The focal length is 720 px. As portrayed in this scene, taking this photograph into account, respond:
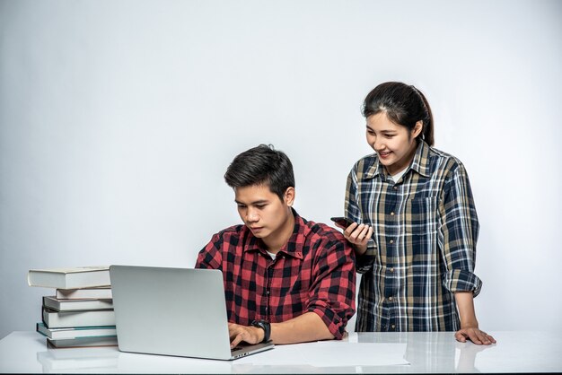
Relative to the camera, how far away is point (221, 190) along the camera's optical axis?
3.63 m

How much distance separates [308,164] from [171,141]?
0.71 m

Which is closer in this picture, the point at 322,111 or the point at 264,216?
the point at 264,216

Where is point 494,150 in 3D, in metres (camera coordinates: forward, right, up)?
(3.64, 1.08, 0.19)

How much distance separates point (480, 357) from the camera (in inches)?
68.4

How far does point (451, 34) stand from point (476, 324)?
200 centimetres

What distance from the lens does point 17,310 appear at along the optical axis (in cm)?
371

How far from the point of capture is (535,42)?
3662 millimetres

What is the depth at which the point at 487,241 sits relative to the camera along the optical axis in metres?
3.61

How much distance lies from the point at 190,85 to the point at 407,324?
1.84 m

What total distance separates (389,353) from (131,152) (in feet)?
7.36

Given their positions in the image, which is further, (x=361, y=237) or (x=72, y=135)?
(x=72, y=135)

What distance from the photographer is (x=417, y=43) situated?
3.65 m

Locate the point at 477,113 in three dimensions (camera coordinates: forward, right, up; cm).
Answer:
(364, 99, 37)

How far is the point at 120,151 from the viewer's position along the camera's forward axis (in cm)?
367

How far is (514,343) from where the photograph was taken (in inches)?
76.2

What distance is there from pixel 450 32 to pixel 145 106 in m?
1.59

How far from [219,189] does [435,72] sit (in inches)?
48.9

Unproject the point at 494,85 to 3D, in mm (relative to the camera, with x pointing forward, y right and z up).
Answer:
(3648, 1079, 516)

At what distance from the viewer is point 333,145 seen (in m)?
3.63

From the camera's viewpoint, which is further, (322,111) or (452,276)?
(322,111)
